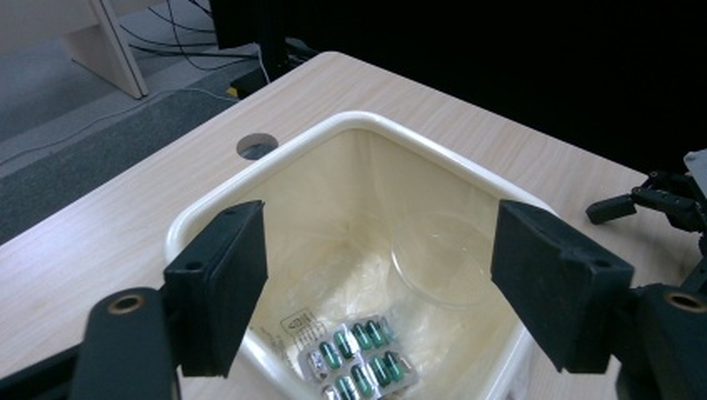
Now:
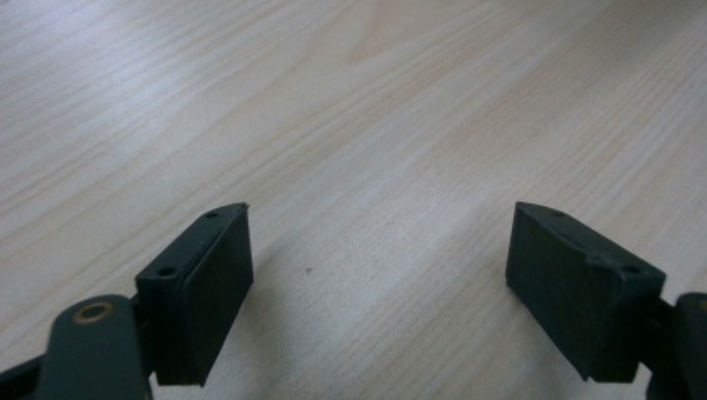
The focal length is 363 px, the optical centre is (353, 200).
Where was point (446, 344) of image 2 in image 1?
out of view
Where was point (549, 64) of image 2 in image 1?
out of view
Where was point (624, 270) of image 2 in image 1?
on the gripper
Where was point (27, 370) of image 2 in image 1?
on the gripper
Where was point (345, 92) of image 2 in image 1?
out of view
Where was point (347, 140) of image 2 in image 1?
out of view
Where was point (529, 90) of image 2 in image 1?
out of view
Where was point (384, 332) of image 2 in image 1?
out of view
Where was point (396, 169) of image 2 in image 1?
out of view
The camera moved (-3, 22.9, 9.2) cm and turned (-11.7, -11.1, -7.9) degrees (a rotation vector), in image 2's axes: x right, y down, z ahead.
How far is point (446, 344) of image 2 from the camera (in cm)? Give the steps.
In image 1: out of view, so can't triangulate
Depth: about 9.7 cm
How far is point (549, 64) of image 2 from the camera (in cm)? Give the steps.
In image 1: out of view, so can't triangulate
Depth: about 14.6 cm
